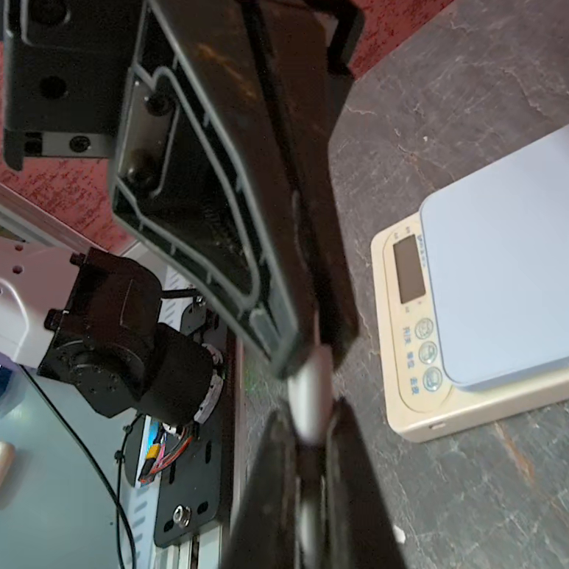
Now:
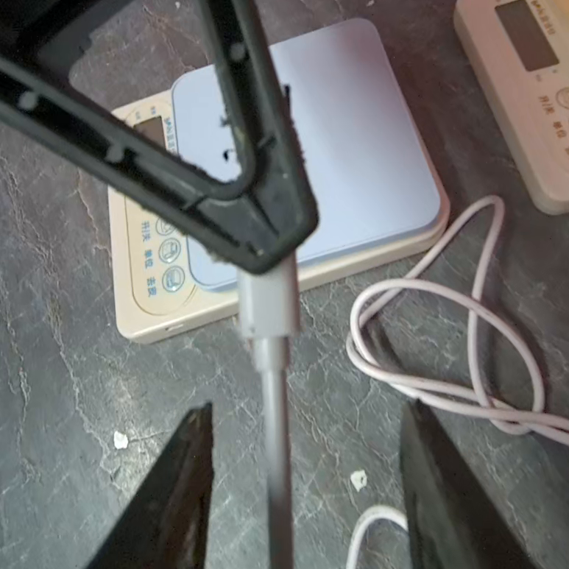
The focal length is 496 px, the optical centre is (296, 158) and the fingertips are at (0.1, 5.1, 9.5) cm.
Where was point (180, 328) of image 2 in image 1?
[444, 429]
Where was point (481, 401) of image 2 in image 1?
out of view
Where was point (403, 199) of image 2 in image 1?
out of view
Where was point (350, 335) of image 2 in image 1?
out of view
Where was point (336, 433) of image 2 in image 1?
out of view
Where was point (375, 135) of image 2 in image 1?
out of view
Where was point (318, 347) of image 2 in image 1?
out of view
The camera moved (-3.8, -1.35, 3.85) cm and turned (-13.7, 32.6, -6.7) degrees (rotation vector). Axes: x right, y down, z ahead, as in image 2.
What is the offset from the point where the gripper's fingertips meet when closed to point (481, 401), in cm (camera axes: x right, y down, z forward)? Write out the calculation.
Same point in image 1: out of view, so can't triangulate
Depth: about 21.1 cm
Right of the camera: about 7.9 cm
Down from the camera: about 9.7 cm
From the fingertips = (right, down, depth) - fingertips = (7.9, 9.7, 21.1) - (0.1, 5.1, 9.5) = (7.8, 4.6, 11.6) cm
Between the fingers? no
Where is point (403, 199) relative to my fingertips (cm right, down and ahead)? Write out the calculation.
Same point in image 1: out of view, so can't triangulate
Depth: about 23.4 cm
Right of the camera = (x - centre x) * depth / focal length = (403 - 296) * 23.4 / 496 = 5.0 cm
Down from the camera = (y - centre y) * depth / focal length = (199 - 158) * 23.4 / 496 = 1.9 cm
From the fingertips = (right, down, depth) - fingertips = (5.0, 1.9, 23.4) - (0.1, 5.1, 9.5) = (4.9, -3.2, 13.9) cm
Between the fingers? no
